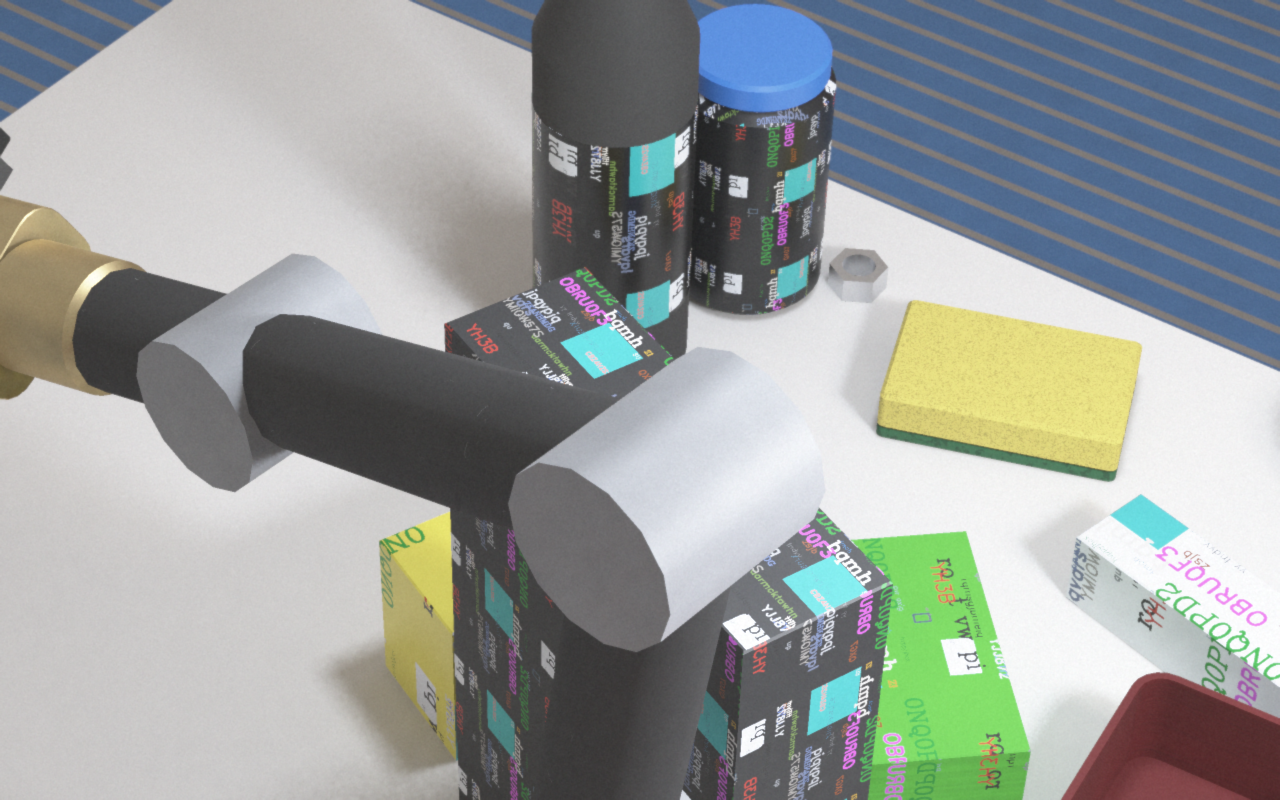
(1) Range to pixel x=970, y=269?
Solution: 4.9 ft
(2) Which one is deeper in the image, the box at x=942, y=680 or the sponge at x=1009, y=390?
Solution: the sponge
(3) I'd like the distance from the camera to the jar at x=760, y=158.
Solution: 4.5 ft
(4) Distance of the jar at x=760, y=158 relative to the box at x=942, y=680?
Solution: 1.0 ft
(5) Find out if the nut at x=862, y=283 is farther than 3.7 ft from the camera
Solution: yes
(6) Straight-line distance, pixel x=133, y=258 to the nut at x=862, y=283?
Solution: 1.2 ft
